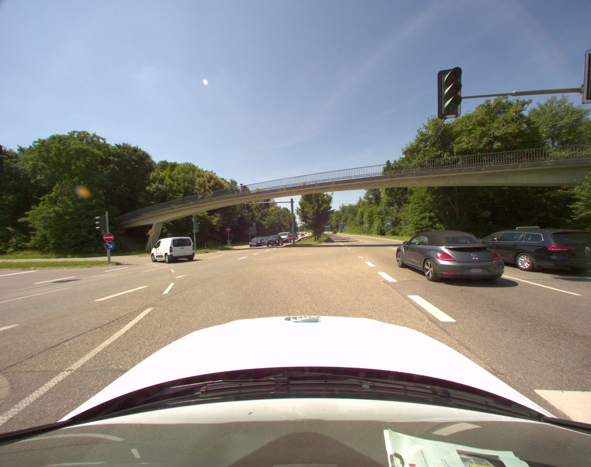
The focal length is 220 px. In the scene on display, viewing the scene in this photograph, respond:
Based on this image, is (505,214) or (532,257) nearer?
(532,257)

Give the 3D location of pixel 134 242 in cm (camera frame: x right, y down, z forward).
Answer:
(-2863, 178, 3842)

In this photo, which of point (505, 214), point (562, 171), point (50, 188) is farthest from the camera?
point (50, 188)

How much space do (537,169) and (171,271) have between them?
81.9 ft

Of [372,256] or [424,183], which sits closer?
[372,256]

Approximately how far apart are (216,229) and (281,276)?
38109mm

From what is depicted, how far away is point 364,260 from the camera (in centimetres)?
1170

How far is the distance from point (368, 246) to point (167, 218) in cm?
2813

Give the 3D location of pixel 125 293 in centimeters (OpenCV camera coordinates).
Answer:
(-506, 176, 643)

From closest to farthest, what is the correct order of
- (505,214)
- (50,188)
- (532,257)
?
(532,257), (505,214), (50,188)

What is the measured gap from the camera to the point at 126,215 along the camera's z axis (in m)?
40.1

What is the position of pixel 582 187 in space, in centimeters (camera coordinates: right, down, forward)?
(1984, -309, 1551)

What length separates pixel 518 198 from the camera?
86.9 ft

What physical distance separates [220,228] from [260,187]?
88.5ft

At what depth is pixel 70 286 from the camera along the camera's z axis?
28.4 feet

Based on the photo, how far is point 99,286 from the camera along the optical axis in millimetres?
8121

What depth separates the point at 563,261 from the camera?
6633 mm

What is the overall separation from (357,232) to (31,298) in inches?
2691

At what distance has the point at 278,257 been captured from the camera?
48.0ft

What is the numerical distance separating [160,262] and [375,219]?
4535 cm

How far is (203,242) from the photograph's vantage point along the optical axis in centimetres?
4018

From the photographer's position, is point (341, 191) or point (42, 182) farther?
point (42, 182)

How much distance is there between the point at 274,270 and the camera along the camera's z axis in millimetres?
9352
